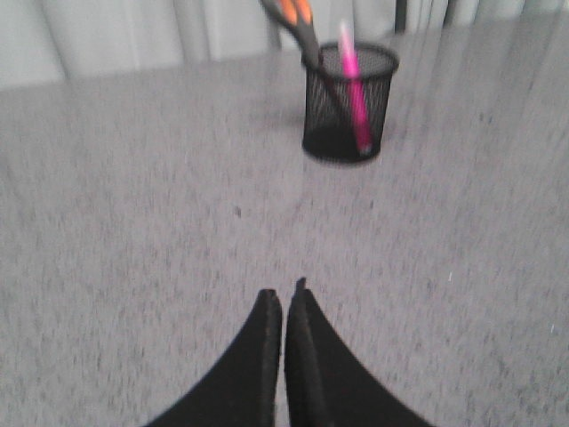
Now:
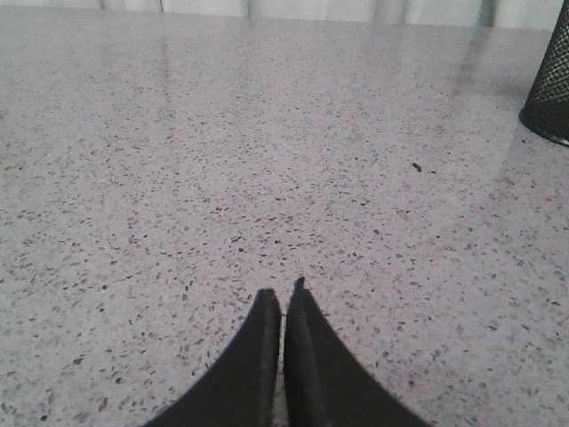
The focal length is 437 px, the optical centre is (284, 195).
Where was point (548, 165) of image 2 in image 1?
[320, 185]
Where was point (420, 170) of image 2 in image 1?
[240, 214]
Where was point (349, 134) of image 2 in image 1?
[185, 195]
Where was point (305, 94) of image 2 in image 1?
[142, 162]
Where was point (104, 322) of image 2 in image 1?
[49, 405]
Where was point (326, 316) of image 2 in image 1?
[196, 345]
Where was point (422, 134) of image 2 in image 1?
[238, 180]
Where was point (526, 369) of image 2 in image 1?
hidden
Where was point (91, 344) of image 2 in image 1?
[46, 422]
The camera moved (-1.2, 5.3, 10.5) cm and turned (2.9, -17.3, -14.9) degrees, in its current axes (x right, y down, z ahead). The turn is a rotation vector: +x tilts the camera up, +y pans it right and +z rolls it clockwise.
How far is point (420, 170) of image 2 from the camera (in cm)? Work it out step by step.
Match in image 1: (240, 214)
Lens distortion: small
Without the rotation = (240, 214) rotated by (-2.9, 17.3, 14.9) degrees = (365, 242)
Shift in y = 242 - 170 = 72 px
Pixels from centre = 242 - 195 = 47 px
Depth = (focal length * move down - pixels from centre * move ahead) / shift = (437 * 5.3 - 47 * 10.5) / 72 = (2316.1 - 493.5) / 72 = 1822.6 / 72 = 25.3 cm
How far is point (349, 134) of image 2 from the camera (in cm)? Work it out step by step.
Match in image 1: (185, 195)
Lens distortion: small
Without the rotation = (185, 195) rotated by (-2.9, 17.3, 14.9) degrees = (318, 209)
Shift in y = 209 - 134 = 75 px
Pixels from centre = 209 - 195 = 14 px
Depth = (focal length * move down - pixels from centre * move ahead) / shift = (437 * 5.3 - 14 * 10.5) / 75 = (2316.1 - 147) / 75 = 2169.1 / 75 = 28.9 cm
